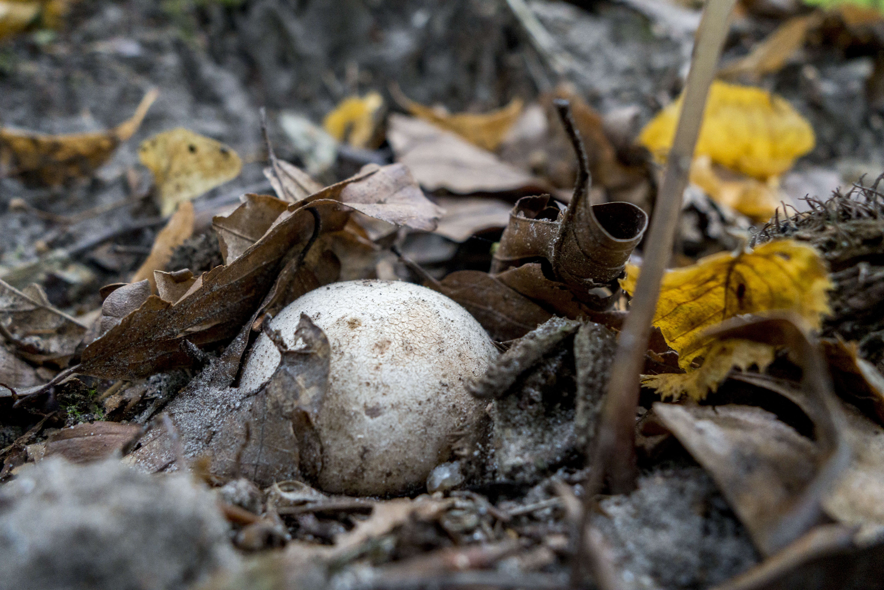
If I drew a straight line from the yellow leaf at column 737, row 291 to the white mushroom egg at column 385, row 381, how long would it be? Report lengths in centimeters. 6.8
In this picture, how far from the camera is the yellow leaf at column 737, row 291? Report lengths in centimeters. 14.8
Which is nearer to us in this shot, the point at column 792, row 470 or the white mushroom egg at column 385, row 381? point at column 792, row 470
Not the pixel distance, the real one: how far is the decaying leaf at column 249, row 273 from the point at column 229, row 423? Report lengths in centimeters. 3.5
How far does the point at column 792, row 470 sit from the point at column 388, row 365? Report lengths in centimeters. 7.3
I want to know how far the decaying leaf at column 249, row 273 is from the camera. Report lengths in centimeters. 17.5
